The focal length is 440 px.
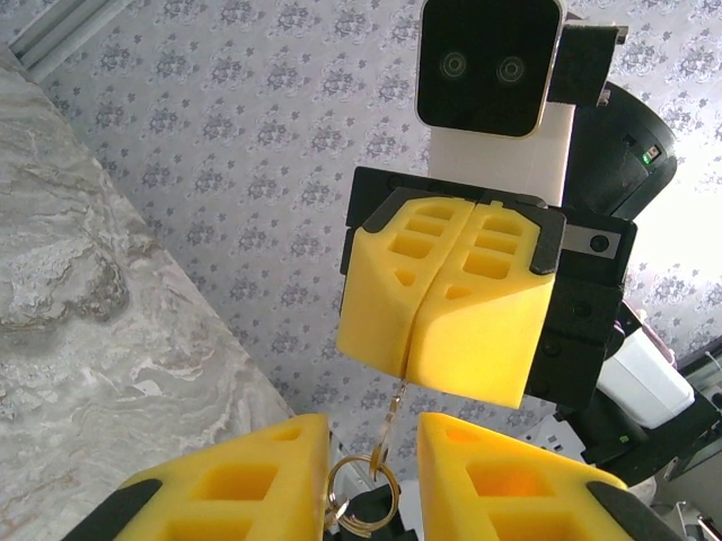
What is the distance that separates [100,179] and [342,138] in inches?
14.24

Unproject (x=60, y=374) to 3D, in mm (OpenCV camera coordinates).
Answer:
(-265, 93, 390)

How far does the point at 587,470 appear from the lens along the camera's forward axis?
0.066 m

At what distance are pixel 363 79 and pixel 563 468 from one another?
0.631m

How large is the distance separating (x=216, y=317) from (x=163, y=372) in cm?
19.1

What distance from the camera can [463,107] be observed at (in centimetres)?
14.0

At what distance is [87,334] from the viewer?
0.448 m

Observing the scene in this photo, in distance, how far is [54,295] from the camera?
44.0 cm

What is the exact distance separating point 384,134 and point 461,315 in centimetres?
58.5

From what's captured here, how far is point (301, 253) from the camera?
2.197 ft

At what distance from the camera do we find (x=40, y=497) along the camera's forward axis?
1.031 feet

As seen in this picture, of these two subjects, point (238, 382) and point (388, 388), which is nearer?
point (238, 382)

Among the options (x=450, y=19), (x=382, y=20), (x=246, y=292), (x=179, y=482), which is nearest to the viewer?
(x=179, y=482)

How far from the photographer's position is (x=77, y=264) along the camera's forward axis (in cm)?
49.7

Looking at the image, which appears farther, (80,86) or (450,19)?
(80,86)

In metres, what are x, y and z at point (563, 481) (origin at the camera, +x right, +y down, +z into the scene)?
(0.030, 0.030, 0.063)

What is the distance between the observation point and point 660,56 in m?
0.603
